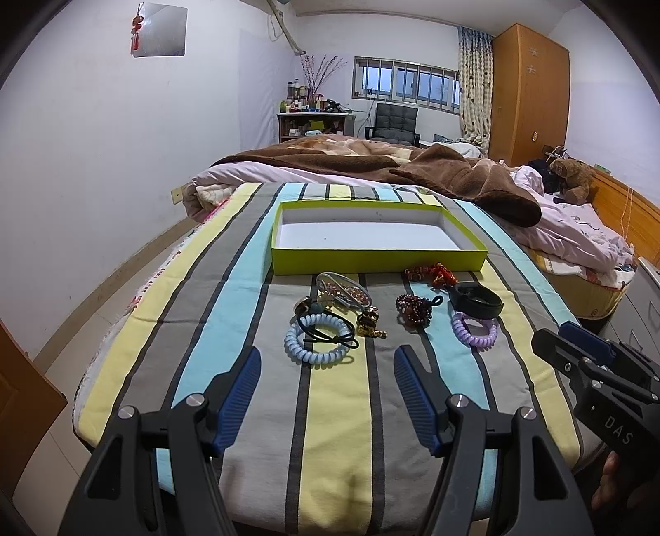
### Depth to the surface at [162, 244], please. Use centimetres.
Approximately 126.2 cm

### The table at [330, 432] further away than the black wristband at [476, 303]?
No

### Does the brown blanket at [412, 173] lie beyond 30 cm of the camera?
Yes

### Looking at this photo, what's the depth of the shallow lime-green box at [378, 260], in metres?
Approximately 0.278 m

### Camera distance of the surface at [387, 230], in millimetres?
Approximately 376 mm

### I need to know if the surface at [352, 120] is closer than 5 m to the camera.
Yes

